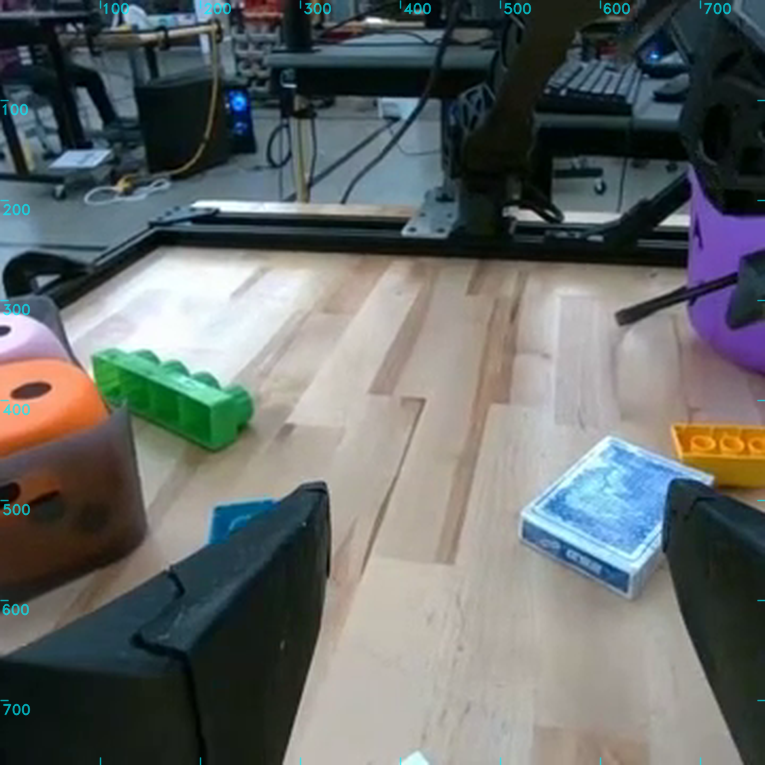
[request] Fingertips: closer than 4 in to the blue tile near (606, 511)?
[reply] no
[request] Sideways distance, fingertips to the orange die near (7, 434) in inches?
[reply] left by 7.9
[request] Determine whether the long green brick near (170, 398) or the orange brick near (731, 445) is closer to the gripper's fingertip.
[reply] orange brick
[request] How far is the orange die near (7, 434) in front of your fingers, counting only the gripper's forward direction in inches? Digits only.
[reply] 7.0
